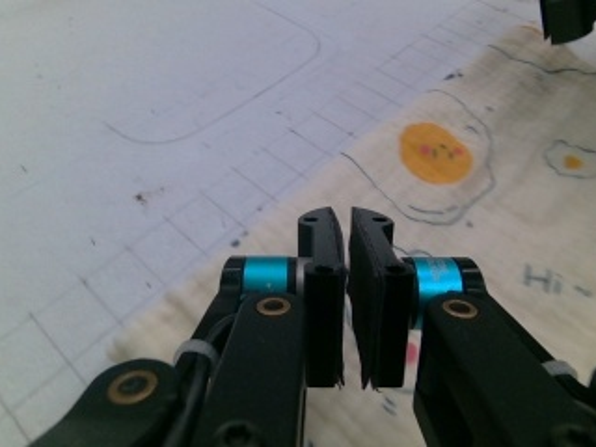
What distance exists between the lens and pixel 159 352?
0.453 feet

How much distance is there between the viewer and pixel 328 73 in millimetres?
239

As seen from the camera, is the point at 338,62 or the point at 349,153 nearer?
the point at 349,153

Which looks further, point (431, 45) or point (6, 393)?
point (431, 45)

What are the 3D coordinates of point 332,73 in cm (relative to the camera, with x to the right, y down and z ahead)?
(2.0, -8.9, 23.9)

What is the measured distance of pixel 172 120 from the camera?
0.207m

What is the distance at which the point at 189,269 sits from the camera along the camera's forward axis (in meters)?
0.157

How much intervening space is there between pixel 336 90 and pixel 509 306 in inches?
5.68

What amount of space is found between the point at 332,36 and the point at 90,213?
0.186m

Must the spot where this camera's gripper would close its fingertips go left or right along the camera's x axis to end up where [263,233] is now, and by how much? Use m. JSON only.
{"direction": "left", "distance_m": 0.025}

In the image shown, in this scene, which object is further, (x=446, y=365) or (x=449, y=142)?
(x=449, y=142)

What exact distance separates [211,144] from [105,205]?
5.7cm

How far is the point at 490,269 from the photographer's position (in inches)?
6.51

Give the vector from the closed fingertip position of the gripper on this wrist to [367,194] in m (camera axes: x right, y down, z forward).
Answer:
(0.021, -0.021, 0.071)

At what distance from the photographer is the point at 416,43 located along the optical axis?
0.868 feet

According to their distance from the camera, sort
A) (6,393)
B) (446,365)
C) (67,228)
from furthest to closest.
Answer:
1. (67,228)
2. (6,393)
3. (446,365)

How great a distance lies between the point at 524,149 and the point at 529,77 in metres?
0.072

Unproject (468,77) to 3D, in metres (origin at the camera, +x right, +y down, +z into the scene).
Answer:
(0.104, -0.089, 0.245)

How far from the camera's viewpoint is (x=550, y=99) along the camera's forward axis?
23.7cm

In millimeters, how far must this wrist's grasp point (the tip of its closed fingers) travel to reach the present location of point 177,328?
68

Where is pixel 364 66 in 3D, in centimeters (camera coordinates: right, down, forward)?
(4.0, -9.6, 24.6)

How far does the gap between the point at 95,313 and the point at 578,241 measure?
0.201m

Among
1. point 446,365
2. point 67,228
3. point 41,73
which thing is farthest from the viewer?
point 41,73

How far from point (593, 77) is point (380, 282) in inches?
10.69

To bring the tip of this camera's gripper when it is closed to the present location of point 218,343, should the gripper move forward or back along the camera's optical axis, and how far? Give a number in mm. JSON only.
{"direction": "back", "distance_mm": 46}

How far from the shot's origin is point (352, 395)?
13.3 cm

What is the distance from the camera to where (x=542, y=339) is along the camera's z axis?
0.149 meters
